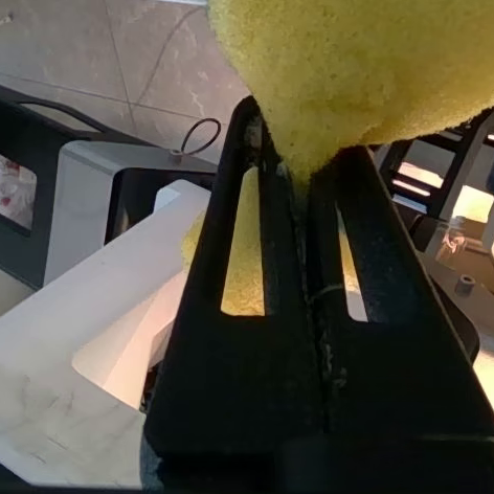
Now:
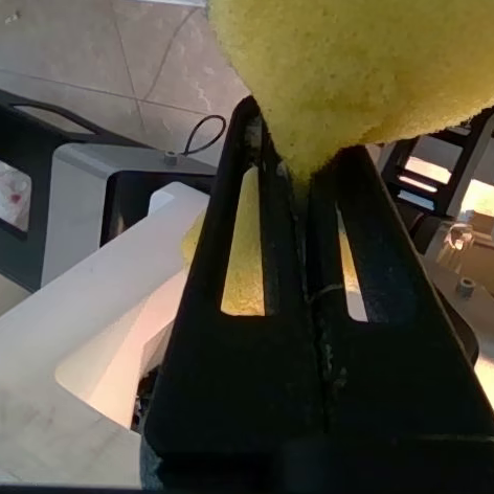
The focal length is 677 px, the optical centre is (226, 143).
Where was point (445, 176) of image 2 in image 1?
[437, 181]
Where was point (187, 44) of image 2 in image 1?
[181, 48]
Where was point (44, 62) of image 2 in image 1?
[37, 64]
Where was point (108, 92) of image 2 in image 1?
[100, 95]
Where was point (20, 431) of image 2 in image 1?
[41, 417]
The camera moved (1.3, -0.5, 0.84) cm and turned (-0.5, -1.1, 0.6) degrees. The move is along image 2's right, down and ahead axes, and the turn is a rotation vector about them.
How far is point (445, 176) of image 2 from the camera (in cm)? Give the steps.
Match in image 1: (437, 181)
Lens distortion: small
With the camera's turn undone = (437, 181) rotated by (0.5, 1.1, -0.6) degrees = (452, 173)
Disparity in x = 452 - 445 = 7 px, too small to triangulate
Depth by eye ~ 92.2 cm
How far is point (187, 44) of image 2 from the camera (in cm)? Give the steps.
Match in image 1: (181, 48)
Lens distortion: small
With the camera's turn undone = (181, 48) rotated by (0.5, 1.1, -0.6) degrees = (193, 42)
Disparity in x = 193 - 187 = 6 px, too small to triangulate
Depth by eye ~ 153.4 cm
